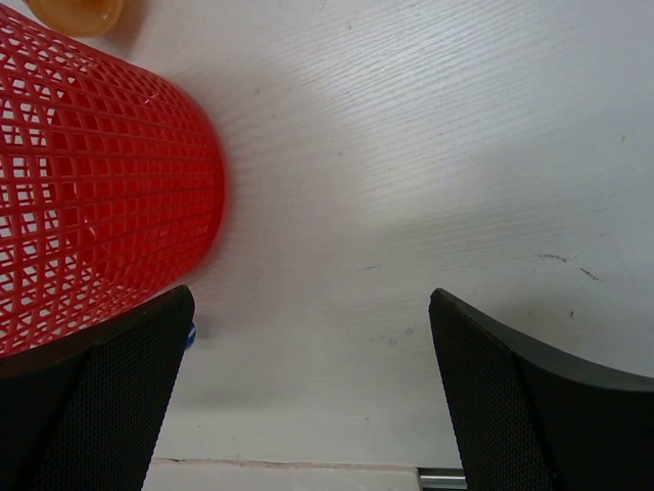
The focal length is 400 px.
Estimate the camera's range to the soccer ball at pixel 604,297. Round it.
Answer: No soccer ball in view
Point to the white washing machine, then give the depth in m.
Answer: Not visible
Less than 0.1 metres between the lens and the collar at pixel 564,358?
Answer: Collar not visible
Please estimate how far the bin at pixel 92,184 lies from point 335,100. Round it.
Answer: Around 0.16 metres
